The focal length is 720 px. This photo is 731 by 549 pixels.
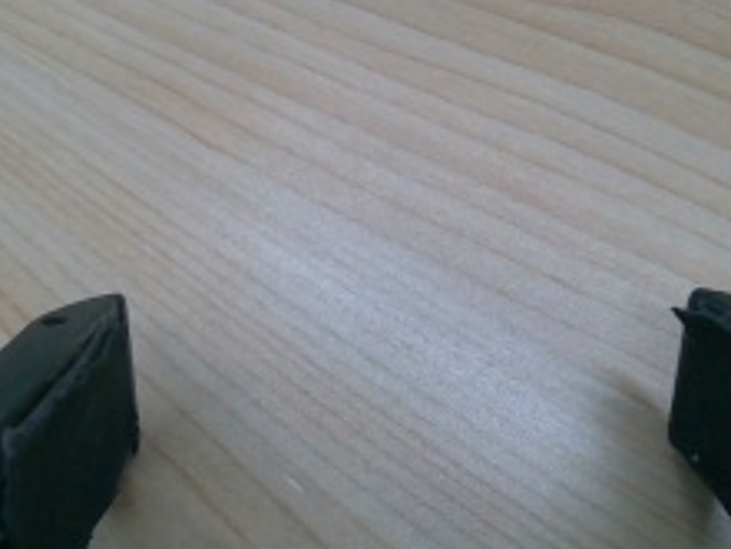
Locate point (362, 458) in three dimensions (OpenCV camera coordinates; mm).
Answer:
(-1, 26, 101)

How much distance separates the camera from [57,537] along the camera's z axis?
6.6 centimetres

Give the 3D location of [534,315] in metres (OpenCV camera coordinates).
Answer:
(0.026, 0.006, 0.113)

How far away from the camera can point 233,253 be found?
11.7 centimetres

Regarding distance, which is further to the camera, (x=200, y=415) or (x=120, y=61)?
(x=120, y=61)

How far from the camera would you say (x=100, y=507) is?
76 millimetres

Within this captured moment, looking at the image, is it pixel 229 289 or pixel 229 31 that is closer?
pixel 229 289

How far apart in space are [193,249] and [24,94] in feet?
0.162

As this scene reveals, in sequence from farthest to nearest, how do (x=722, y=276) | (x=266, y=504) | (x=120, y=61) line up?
(x=120, y=61), (x=722, y=276), (x=266, y=504)

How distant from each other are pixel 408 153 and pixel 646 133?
0.143ft

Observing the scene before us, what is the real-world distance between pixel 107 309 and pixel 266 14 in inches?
3.34

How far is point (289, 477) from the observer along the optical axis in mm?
99

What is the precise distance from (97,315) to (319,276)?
0.137 ft

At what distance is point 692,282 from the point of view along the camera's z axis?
117 mm

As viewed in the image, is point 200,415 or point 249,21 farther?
point 249,21

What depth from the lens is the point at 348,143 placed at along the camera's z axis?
129 millimetres

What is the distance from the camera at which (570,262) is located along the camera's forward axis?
11.8 centimetres

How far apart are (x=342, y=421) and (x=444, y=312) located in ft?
0.078

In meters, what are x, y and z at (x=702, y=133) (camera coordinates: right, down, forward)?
(0.061, -0.026, 0.132)

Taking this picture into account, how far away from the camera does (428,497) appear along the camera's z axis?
9.8 cm

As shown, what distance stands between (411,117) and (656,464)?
0.234 feet

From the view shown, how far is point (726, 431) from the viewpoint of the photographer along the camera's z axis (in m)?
0.080

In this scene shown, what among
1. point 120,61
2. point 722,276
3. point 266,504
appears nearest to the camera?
point 266,504
